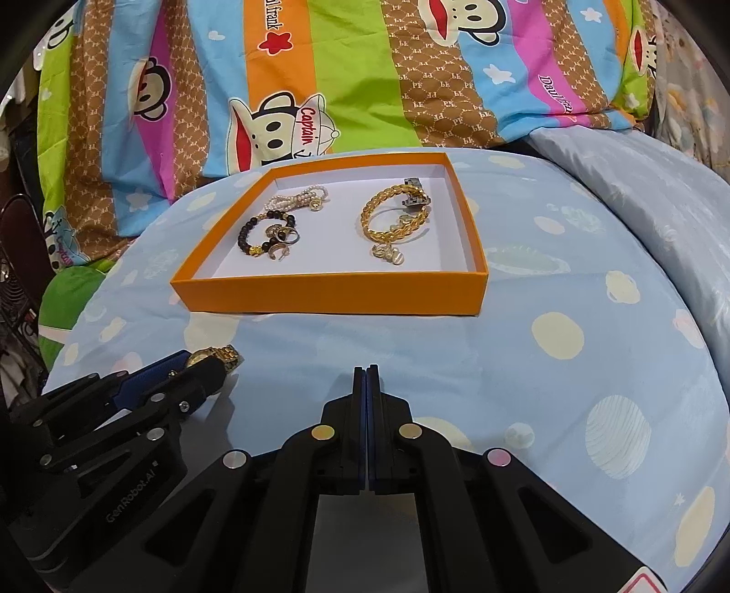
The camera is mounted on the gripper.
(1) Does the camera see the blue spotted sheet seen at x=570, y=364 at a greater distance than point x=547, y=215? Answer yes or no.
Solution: no
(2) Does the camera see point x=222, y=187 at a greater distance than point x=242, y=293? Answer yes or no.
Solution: yes
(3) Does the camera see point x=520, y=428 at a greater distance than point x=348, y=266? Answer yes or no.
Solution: no
